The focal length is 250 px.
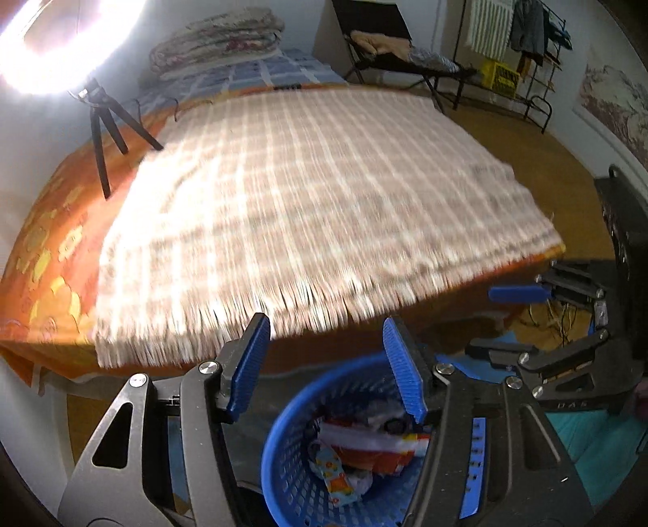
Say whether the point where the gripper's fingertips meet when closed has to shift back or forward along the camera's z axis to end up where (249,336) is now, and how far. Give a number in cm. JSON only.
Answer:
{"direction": "back", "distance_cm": 3.6}

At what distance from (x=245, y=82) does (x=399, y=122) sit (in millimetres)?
585

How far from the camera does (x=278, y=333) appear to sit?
0.593ft

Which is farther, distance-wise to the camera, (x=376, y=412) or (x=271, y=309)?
(x=376, y=412)

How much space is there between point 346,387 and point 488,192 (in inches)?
13.72

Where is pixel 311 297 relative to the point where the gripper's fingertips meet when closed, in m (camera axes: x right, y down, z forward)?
(-0.011, -0.002, 0.071)

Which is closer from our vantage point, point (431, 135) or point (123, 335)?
point (123, 335)

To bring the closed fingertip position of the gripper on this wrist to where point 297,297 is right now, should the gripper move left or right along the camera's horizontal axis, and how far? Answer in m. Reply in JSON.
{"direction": "left", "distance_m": 0.022}

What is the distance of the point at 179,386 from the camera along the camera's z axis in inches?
2.58

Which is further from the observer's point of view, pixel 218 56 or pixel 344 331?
pixel 218 56

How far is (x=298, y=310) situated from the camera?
0.19 meters

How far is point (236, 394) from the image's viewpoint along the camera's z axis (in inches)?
2.64

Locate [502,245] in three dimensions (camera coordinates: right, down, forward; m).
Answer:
(0.221, -0.014, 0.254)

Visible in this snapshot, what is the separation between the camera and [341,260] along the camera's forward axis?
224 mm

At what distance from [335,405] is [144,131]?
0.56 meters

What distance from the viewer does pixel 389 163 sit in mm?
321

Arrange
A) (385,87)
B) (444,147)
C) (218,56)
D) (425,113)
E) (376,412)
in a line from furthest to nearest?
(385,87), (218,56), (425,113), (444,147), (376,412)

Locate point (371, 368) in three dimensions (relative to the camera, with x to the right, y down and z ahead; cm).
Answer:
(4.6, 11.1, 22.9)

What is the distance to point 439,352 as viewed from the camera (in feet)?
1.48

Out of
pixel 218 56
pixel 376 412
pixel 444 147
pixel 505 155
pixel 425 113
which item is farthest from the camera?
pixel 505 155

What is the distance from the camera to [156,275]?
7.91 inches

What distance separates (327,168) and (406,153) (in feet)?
0.44

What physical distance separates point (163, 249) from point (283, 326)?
0.492ft

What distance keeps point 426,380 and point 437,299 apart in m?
0.17

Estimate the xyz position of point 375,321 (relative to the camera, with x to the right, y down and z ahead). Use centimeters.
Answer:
(4.2, 5.4, 20.0)

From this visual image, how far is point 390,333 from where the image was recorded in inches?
3.96

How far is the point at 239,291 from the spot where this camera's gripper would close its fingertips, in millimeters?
100
